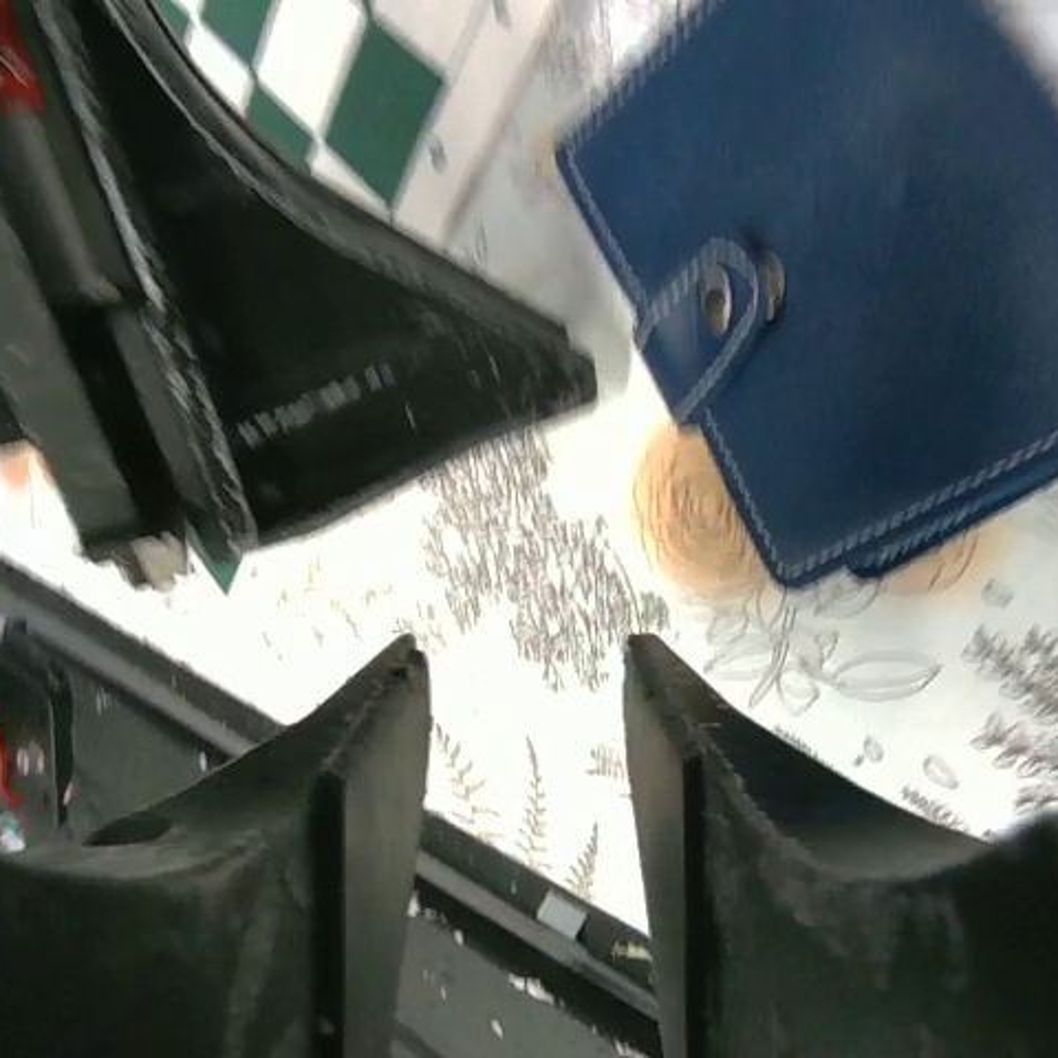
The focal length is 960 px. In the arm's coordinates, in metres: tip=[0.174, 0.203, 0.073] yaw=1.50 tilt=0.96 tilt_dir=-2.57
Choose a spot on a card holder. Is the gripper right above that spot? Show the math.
Card holder: at (882, 254)
Where the gripper would land: (745, 584)
Error right in the image ≈ 0.033 m
Error up in the image ≈ 0.063 m
Image right, in the arm's axes = (cos(yaw), sin(yaw)) = (cos(1.50), sin(1.50)) = (0.071, 0.997)
Image up, in the arm's axes = (-sin(yaw), cos(yaw)) = (-0.997, 0.071)
Move = error right × image right + error up × image up = 0.033 × (0.071, 0.997) + 0.063 × (-0.997, 0.071) = (-0.060, 0.037) m
Goal = tip + move = (0.174, 0.203) + (-0.060, 0.037) = (0.114, 0.240) m
Length of the move = √((-0.060)² + 0.037²) = 0.070 m
Lined up (within 0.02 m)? 0.070 ≥ 0.02, so no
